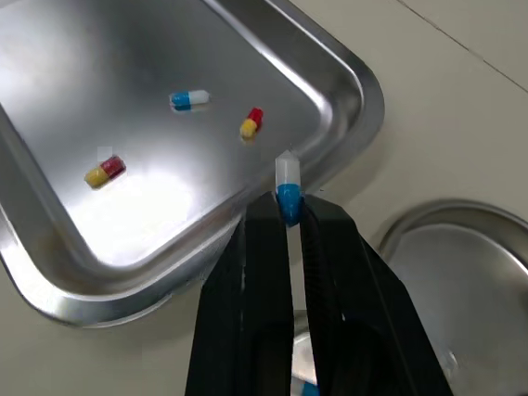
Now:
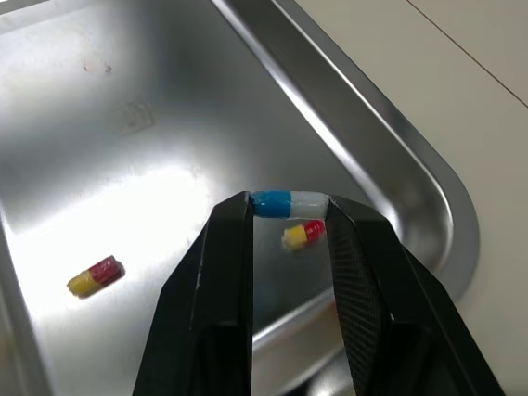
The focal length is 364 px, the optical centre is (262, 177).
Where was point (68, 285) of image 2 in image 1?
[85, 179]
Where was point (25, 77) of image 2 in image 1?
[16, 41]
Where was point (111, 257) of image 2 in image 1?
[116, 156]
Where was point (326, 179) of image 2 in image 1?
[273, 88]
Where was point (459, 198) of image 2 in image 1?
[370, 80]
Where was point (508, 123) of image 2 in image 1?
[414, 33]
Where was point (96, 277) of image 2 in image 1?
[103, 172]
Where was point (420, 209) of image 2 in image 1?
[345, 95]
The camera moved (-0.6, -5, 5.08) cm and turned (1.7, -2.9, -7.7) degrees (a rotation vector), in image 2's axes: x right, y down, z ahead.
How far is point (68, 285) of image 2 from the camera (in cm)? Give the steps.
Match in image 1: (85, 179)
Lens distortion: small
With the camera's turn undone = (85, 179) rotated by (-1.7, 2.9, 7.7) degrees = (108, 168)
Shift in y = 168 - 285 = -117 px
Pixels from centre = 168 - 177 = -9 px
Depth = (focal length * move down - pixels from centre * move ahead) / shift = (364 * (-5) - (-9) * 5.08) / (-117) = (-1820 - (-45.72)) / (-117) = -1774.28 / (-117) = 15.2 cm
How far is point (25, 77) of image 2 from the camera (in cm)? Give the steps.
Match in image 1: (16, 41)
Lens distortion: small
With the camera's turn undone = (16, 41) rotated by (-1.7, 2.9, 7.7) degrees = (63, 28)
Shift in y = 28 - 77 = -49 px
Pixels from centre = 28 - 177 = -149 px
Depth = (focal length * move down - pixels from centre * move ahead) / shift = (364 * (-5) - (-149) * 5.08) / (-49) = (-1820 - (-756.92)) / (-49) = -1063.08 / (-49) = 21.7 cm
